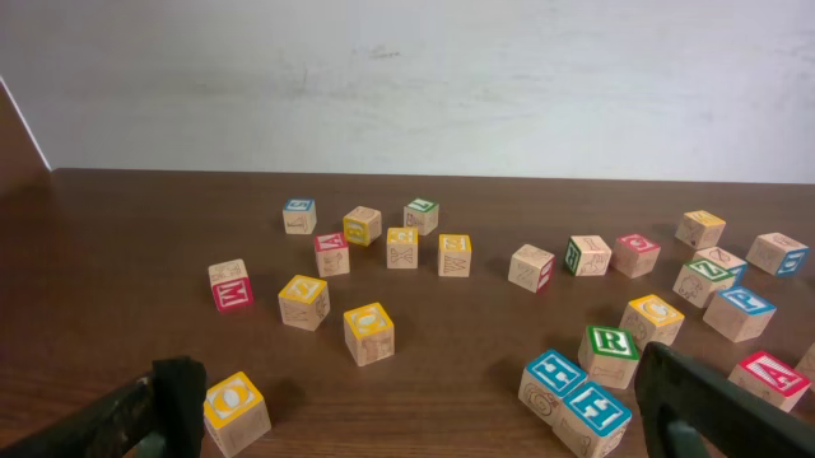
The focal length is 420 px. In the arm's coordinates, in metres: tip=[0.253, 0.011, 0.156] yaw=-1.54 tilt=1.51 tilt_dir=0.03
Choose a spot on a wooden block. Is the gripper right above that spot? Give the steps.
Wooden block: pixel (740, 312)
Where the gripper would land: below the picture
Offset right in the picture ≈ 0.272 m
Offset up in the picture ≈ 0.188 m
Picture right, in the arm's axes = (cos(yaw), sin(yaw)) = (cos(-1.54), sin(-1.54)) = (0.031, -1.000)
Picture up, in the arm's axes = (-sin(yaw), cos(yaw)) = (1.000, 0.031)
Move = offset right * picture right + offset up * picture up = 0.272 * (0.031, -1.000) + 0.188 * (1.000, 0.031) = (0.196, -0.266) m
Target = tip + move = (0.253, 0.011) + (0.196, -0.266) = (0.449, -0.255) m
Length of the move = sqrt(0.196^2 + (-0.266)^2) = 0.330 m
Lined up (within 0.02 m)? 0.330 >= 0.02, so no
